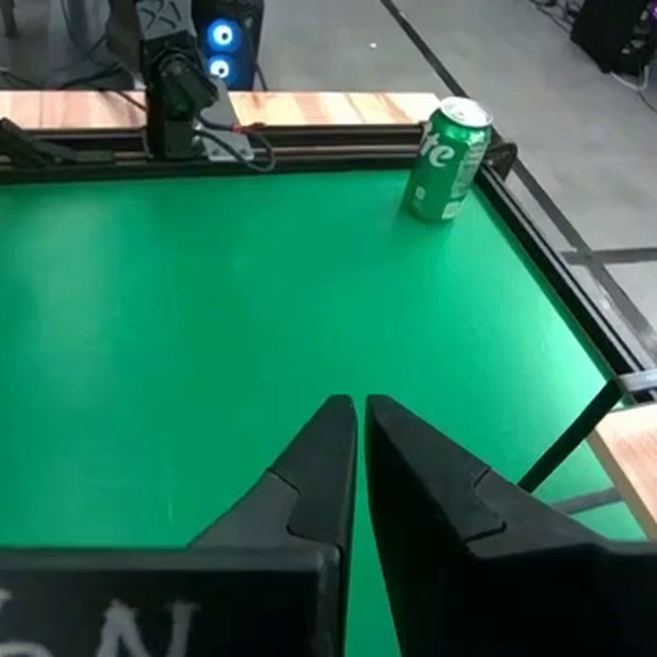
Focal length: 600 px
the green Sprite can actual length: 5 in
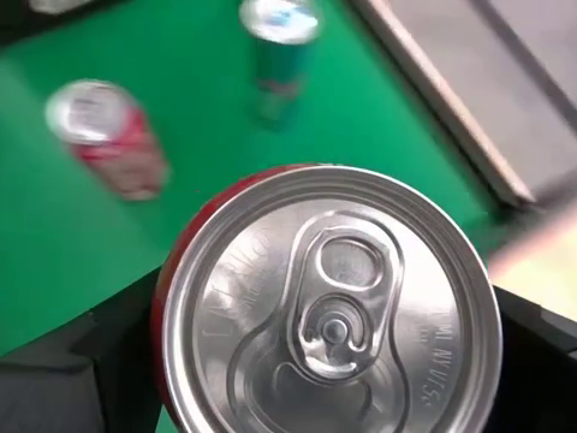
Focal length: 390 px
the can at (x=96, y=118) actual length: 5 in
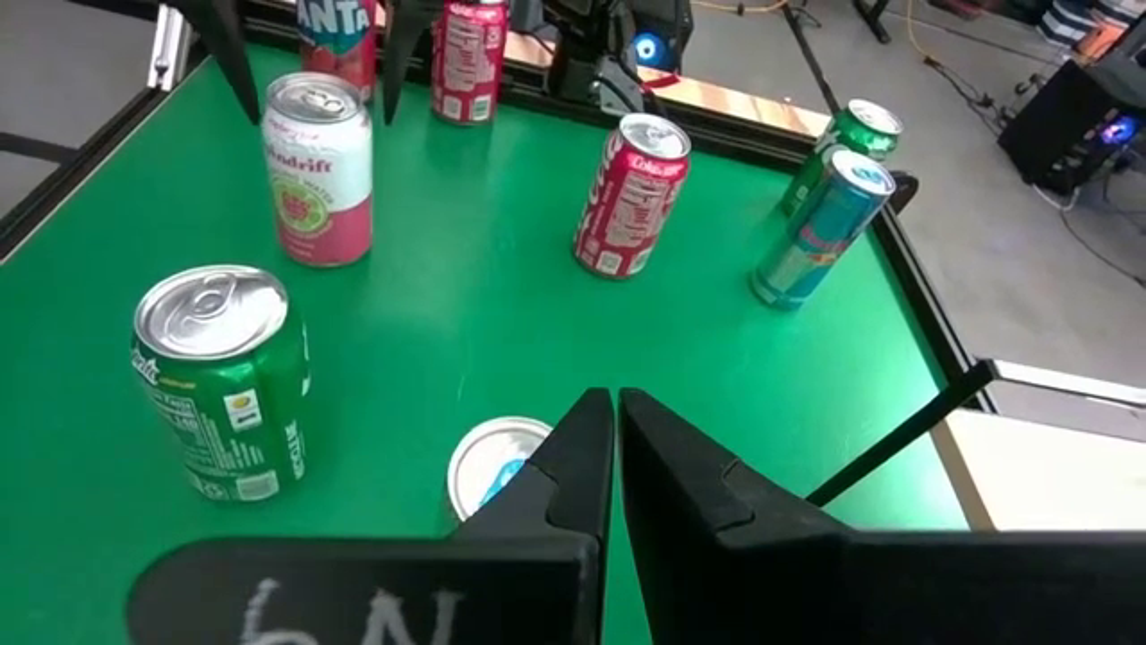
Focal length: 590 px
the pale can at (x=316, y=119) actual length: 5 in
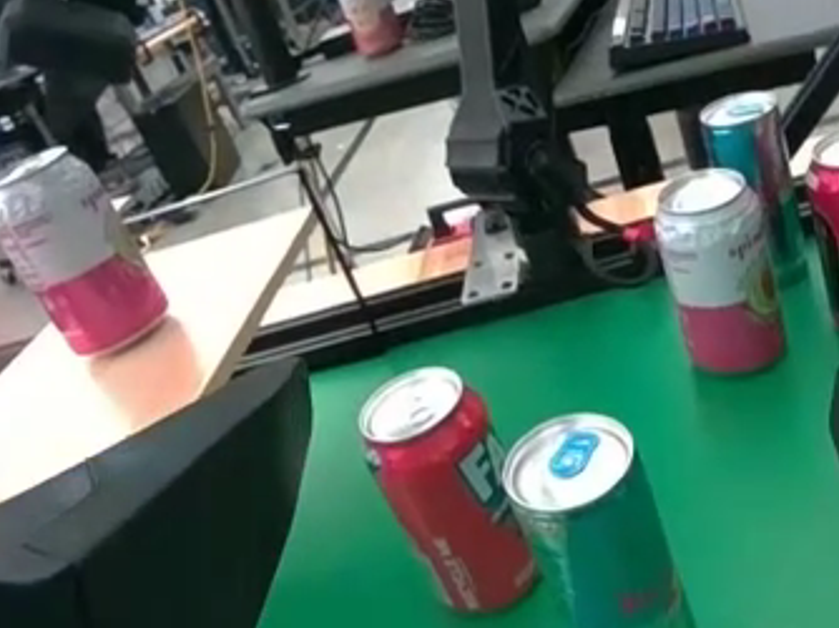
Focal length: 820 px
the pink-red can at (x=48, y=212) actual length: 5 in
